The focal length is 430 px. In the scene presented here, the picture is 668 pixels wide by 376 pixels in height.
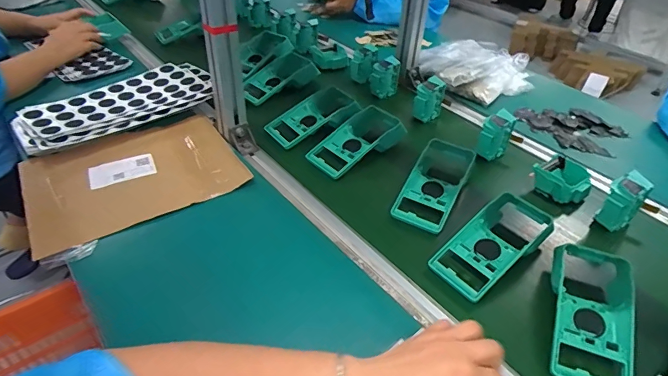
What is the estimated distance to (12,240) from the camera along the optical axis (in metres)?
1.464

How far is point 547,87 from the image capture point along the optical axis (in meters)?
1.080

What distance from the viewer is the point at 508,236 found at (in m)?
0.653

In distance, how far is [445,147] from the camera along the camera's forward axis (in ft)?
2.612

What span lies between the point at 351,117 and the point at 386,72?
0.190 metres

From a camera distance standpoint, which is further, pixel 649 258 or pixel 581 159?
pixel 581 159

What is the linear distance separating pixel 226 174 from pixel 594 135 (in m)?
0.737

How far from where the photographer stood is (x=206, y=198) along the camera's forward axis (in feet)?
2.238

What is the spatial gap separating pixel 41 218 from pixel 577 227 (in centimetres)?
82.6

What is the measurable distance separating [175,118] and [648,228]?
2.760 feet

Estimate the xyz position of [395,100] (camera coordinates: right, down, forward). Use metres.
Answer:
(0.151, -0.216, 1.071)

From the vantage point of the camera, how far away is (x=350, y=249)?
606 millimetres

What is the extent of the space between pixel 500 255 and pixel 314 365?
356 millimetres

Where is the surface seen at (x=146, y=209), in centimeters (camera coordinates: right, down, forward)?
(-28.6, 3.2, 65.8)

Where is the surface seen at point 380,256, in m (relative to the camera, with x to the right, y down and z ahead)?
(0.066, 0.097, 0.613)

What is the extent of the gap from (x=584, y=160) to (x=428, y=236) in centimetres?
36.7

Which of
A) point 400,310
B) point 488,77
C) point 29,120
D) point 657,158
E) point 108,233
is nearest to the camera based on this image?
point 400,310

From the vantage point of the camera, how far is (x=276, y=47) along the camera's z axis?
3.527 feet

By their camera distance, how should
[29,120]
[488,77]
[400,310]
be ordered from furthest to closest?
[488,77], [29,120], [400,310]

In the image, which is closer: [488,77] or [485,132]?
[485,132]

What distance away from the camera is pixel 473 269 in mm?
594

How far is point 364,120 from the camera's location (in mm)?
824

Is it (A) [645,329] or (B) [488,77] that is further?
(B) [488,77]
